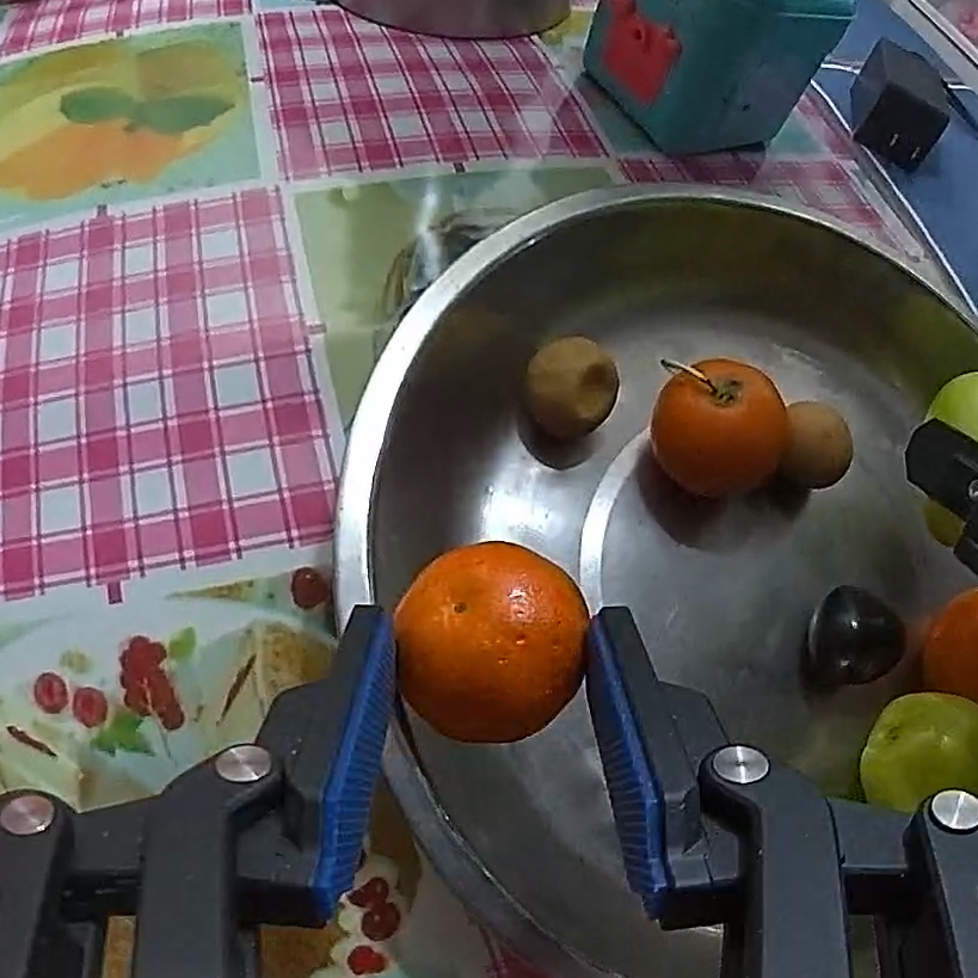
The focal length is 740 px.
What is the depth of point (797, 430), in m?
0.181
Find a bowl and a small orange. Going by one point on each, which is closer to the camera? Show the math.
Bowl: at (658, 274), depth ~ 21.0 cm
Small orange: at (492, 623), depth ~ 11.2 cm
Comparison: 11.2 < 21.0
Closer: small orange
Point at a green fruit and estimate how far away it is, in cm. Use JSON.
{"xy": [930, 742], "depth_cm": 13.6}
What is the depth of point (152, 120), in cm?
22.8
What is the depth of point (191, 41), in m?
0.256
